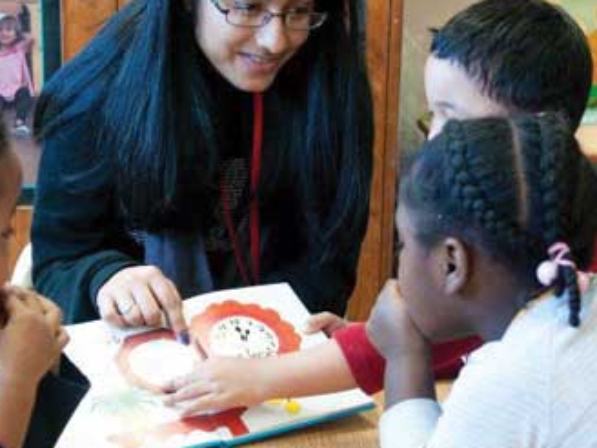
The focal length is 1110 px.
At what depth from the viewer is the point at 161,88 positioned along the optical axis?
1.48m

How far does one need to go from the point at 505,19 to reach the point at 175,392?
2.00 feet

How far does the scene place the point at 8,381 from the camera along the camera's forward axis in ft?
3.06

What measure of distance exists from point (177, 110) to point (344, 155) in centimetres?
26

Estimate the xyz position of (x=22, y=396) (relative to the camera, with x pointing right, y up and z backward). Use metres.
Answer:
(-0.23, -0.15, -0.93)

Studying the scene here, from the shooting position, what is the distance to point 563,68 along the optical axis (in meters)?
1.35

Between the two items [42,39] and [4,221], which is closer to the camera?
[4,221]

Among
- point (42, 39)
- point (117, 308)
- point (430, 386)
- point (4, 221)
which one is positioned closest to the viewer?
point (4, 221)

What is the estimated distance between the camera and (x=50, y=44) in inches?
94.6

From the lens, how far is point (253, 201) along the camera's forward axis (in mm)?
1615

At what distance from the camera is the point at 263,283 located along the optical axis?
1637 mm

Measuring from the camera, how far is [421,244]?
3.32 ft

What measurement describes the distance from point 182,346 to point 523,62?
526mm

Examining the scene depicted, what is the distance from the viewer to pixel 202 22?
4.84ft

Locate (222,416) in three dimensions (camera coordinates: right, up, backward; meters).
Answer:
(-0.08, -0.20, -1.14)

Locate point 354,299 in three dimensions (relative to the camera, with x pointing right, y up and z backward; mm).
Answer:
(128, -175, -2617)

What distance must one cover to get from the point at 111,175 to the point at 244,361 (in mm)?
479

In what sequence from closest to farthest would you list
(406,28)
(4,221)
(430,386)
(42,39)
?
(4,221)
(430,386)
(42,39)
(406,28)

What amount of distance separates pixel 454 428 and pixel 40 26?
170 centimetres

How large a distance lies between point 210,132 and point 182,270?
0.65 feet

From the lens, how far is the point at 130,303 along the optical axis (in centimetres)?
129

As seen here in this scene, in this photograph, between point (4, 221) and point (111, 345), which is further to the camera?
point (111, 345)

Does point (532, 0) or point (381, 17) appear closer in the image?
point (532, 0)
